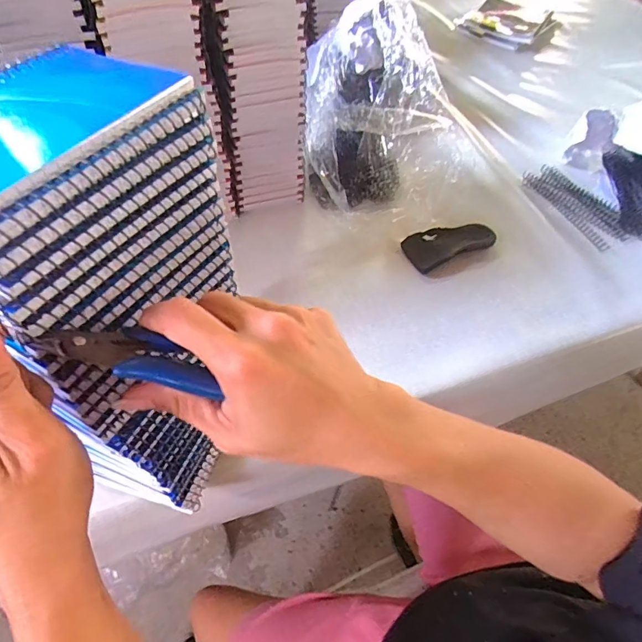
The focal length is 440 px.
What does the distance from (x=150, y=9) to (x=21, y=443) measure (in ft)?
1.27

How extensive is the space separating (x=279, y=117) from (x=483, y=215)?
0.29 metres

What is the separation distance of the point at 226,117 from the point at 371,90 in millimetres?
238

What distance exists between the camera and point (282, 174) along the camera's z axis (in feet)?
1.88

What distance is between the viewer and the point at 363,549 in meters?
1.08

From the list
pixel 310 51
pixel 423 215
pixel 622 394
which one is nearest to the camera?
pixel 423 215

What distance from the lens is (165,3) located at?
1.261 feet

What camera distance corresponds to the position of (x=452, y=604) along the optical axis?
1.242 ft

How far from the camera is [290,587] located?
1.03 metres

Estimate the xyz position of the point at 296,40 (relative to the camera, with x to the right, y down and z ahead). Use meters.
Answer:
(-0.025, -0.294, 0.462)

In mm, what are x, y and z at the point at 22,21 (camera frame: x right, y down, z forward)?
(-257, -258, 380)

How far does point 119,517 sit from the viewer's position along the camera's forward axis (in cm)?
37.6

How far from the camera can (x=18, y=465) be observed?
0.544 ft

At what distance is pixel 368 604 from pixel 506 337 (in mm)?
335

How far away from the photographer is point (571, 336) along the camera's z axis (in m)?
0.49

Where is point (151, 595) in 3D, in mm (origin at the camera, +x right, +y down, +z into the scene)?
(-378, 613, 983)

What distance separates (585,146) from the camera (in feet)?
2.27

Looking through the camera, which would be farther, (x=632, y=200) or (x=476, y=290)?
(x=632, y=200)

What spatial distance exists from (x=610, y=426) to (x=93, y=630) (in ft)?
4.72

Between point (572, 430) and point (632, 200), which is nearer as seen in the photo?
point (632, 200)

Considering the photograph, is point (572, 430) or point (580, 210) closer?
point (580, 210)

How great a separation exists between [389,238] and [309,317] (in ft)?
1.20

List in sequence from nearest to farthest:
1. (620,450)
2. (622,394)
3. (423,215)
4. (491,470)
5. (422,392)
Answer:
(491,470), (422,392), (423,215), (620,450), (622,394)
